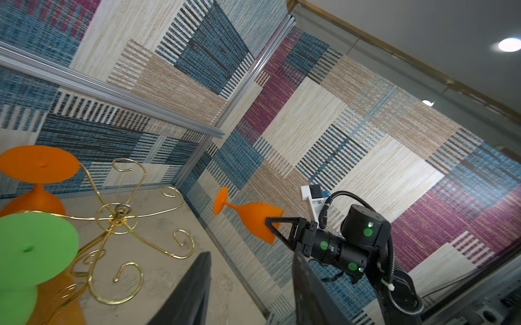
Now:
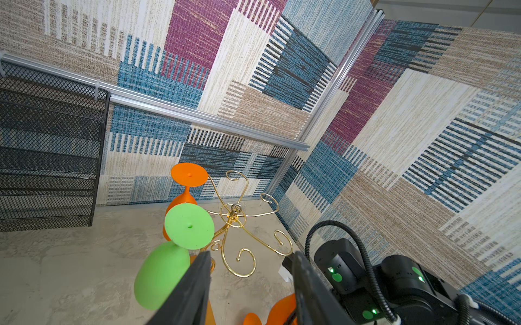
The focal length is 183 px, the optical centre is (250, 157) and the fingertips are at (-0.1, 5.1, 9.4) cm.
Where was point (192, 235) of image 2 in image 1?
[33, 262]
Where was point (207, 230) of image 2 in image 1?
[65, 250]
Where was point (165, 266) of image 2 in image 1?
out of view
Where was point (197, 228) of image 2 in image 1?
[42, 249]
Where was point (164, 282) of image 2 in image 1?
out of view
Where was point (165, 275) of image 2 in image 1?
out of view
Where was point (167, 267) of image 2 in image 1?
out of view
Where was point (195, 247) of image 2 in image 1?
[38, 280]
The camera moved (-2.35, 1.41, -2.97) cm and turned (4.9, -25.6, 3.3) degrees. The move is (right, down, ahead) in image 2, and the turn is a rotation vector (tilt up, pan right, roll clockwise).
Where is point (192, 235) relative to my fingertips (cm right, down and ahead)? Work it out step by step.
Same point in image 1: (33, 262)
Lens distortion: small
Without the rotation = (33, 262) rotated by (-4.9, 25.6, -3.3) degrees = (167, 256)
Disparity in x = 167 - 192 = -25 px
Pixels from centre = 167 - 250 = -83 px
Depth = (focal length · move right - pixels from centre · move ahead) / disparity = (183 · (-2.35) - (-83) · (-2.97)) / (-25) = (-430.05 - 246.51) / (-25) = -676.56 / (-25) = 27.1 cm
Right of the camera ≈ -8.5 cm
Down from the camera ≈ 10.9 cm
Offset = (right, down, depth) - fingertips = (-8.5, 10.9, 27.1) - (-0.1, 5.1, 9.4) = (-8.4, 5.8, 17.7) cm
Between the fingers? no
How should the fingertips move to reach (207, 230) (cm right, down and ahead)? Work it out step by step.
Same point in image 1: (65, 250)
Lens distortion: small
Without the rotation = (65, 250) rotated by (-4.9, 25.6, -3.3) degrees = (185, 250)
Disparity in x = 185 - 207 = -22 px
Pixels from centre = 185 - 250 = -65 px
Depth = (focal length · move right - pixels from centre · move ahead) / disparity = (183 · (-2.35) - (-65) · (-2.97)) / (-22) = (-430.05 - 193.05) / (-22) = -623.1 / (-22) = 28.3 cm
Right of the camera ≈ -6.5 cm
Down from the camera ≈ 10.7 cm
Offset = (right, down, depth) - fingertips = (-6.5, 10.7, 28.3) - (-0.1, 5.1, 9.4) = (-6.4, 5.6, 18.9) cm
Between the fingers? no
